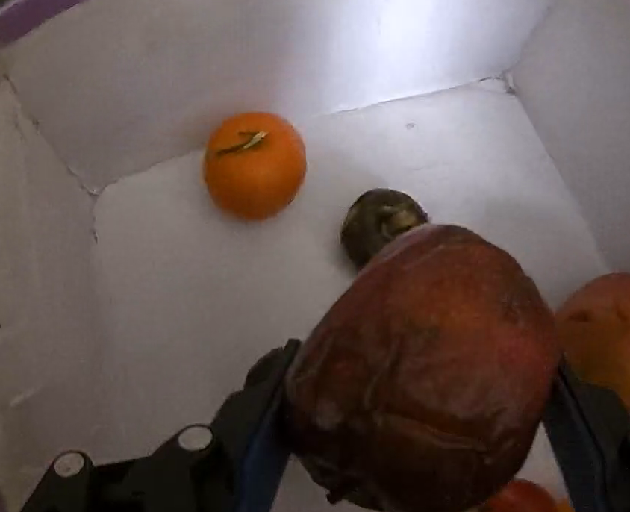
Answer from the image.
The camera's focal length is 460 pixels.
Q1. What's the distance from my viewpoint to pixel 207,109?
(A) 0.109m (B) 0.330m (C) 0.062m (D) 0.189m
A1. D

Q2. How far does pixel 544,92 lie from the point of view of this shot?
(A) 0.210m (B) 0.442m
A2. A

Q3. Tell me the distance between pixel 207,109 and pixel 544,92.
(A) 0.118m (B) 0.170m (C) 0.245m
A3. B

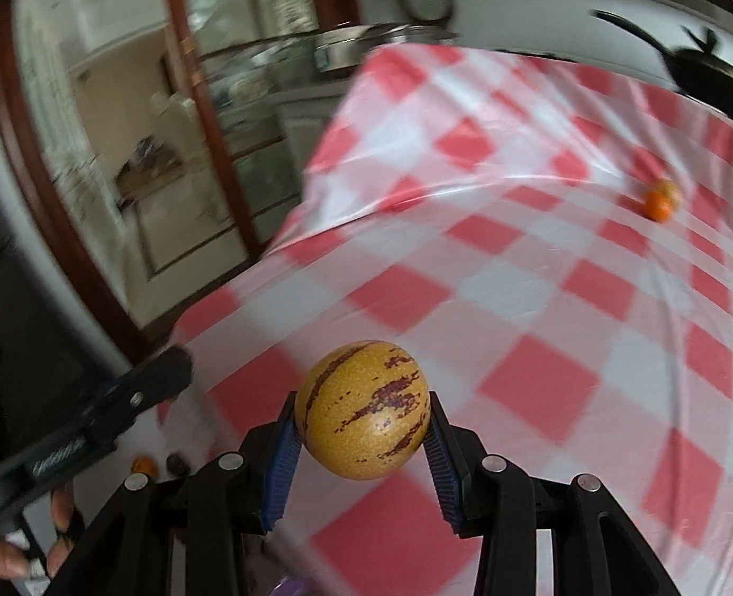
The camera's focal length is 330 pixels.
Q4. What's the distance from my viewpoint to pixel 134,219?
(A) 2.910m (B) 1.650m
A4. A

Q5. How far does pixel 222,324 lie from the point of view of this shot?
(A) 0.502m (B) 0.231m (C) 0.107m (D) 0.049m
A5. B

Q6. Tell me the distance between pixel 318,554 and pixel 222,324.
(A) 0.096m (B) 0.178m (C) 0.332m (D) 0.051m
A6. B

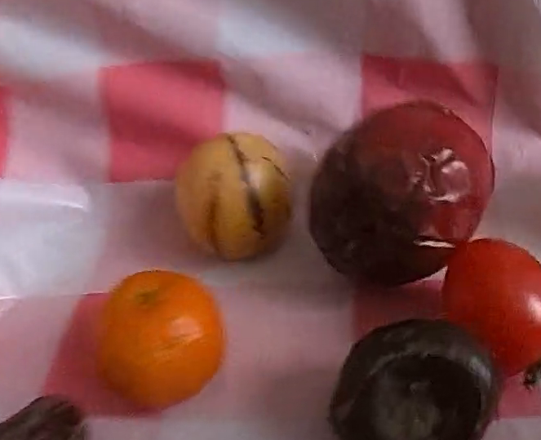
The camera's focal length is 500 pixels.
Q7. What's the distance from my viewpoint to pixel 269,127?
(A) 0.104m (B) 0.213m
A7. B

Q8. How far does pixel 250,364 lie from the point of view of this shot?
(A) 0.334m (B) 0.154m
A8. B

Q9. Tell me the distance between pixel 346,194 and pixel 269,127.
(A) 0.012m (B) 0.022m (C) 0.041m (D) 0.077m
A9. D

